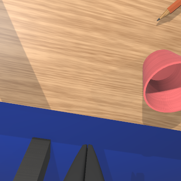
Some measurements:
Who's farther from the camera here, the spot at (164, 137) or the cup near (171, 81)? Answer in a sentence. Of the two, the spot at (164, 137) and the cup near (171, 81), the farther is the spot at (164, 137).
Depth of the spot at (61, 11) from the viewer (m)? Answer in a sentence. From the viewpoint of this photo, the spot at (61, 11) is 0.259 m away.
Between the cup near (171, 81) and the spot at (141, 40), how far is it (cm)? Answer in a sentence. The spot at (141, 40) and the cup near (171, 81) sit about 9.6 cm from each other.
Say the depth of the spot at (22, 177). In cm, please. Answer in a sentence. The spot at (22, 177) lies at roughly 110.6 cm from the camera.
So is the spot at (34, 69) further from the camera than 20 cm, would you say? yes
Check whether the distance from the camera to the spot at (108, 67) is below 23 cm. no
